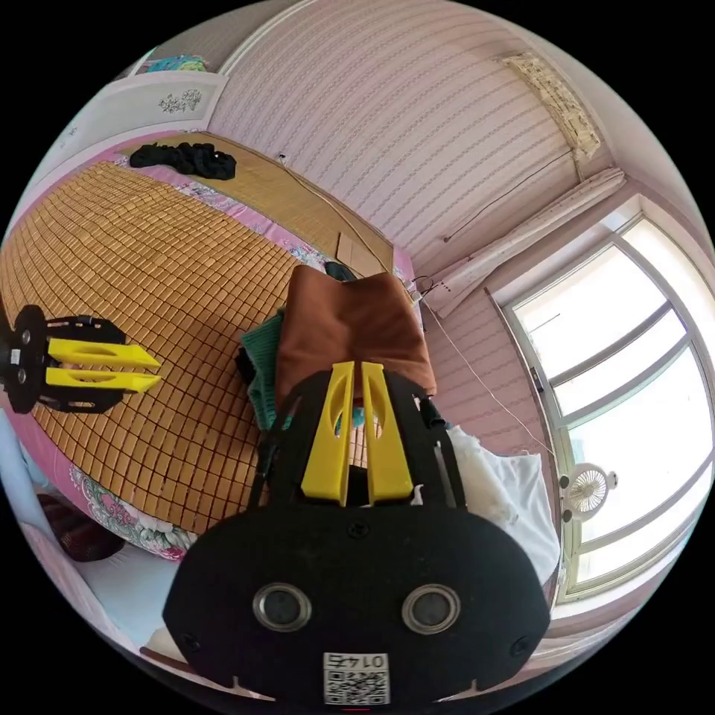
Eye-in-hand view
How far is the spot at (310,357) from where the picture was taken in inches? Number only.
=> 12.6
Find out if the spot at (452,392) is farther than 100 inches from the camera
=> Nope.
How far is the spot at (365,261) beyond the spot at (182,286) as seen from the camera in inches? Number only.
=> 26.3
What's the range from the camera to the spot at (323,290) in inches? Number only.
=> 15.4
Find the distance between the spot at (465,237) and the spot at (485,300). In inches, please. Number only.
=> 23.0
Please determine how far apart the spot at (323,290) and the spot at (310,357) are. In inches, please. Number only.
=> 6.0
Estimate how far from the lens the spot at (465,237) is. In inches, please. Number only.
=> 58.8
